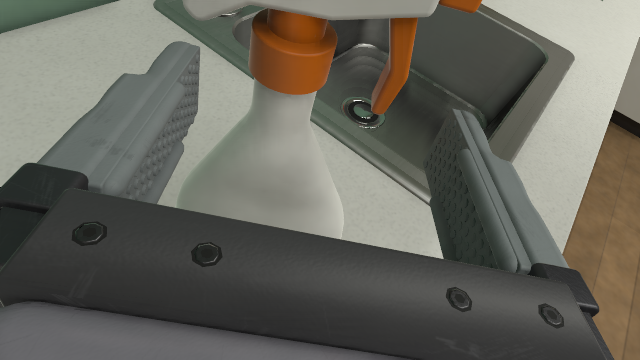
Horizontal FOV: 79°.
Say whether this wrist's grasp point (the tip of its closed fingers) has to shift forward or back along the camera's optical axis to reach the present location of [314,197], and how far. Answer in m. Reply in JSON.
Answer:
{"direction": "forward", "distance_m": 0.052}

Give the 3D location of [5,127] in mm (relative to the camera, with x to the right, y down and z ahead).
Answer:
(-291, -49, 357)

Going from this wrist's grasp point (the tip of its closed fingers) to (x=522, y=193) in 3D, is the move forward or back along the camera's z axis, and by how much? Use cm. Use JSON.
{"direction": "back", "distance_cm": 3.7}

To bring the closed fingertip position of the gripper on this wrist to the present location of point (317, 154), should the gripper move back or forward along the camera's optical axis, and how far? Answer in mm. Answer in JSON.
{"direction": "forward", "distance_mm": 44}

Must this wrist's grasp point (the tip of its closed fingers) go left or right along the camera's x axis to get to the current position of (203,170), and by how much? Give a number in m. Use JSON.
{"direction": "left", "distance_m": 0.063}

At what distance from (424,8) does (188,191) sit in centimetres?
15.3

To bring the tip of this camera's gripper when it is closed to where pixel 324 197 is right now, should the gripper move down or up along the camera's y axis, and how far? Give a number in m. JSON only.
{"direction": "down", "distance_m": 0.037}

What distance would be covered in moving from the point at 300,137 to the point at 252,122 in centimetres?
2.3

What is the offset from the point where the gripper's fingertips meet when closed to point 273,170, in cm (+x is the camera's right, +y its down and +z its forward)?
(-2.3, 2.3, 3.1)

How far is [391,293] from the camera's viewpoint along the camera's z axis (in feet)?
0.210

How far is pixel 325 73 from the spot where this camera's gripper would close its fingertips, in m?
0.015

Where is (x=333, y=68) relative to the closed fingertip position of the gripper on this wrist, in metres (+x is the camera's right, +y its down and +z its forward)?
(0.028, -0.210, 0.670)

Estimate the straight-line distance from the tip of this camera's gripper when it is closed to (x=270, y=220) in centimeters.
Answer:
8.1

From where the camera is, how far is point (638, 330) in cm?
147.3

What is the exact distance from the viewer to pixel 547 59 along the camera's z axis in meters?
0.682

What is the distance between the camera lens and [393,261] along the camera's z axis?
0.228 ft

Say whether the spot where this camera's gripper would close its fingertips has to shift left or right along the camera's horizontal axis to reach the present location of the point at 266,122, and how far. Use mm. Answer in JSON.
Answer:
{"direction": "left", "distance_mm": 24}

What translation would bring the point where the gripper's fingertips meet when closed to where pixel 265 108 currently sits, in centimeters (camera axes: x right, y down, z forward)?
(-2.4, -0.3, 1.1)

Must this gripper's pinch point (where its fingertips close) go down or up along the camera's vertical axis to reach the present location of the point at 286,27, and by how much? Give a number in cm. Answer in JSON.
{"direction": "up", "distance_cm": 2.6}

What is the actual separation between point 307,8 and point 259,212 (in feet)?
0.365
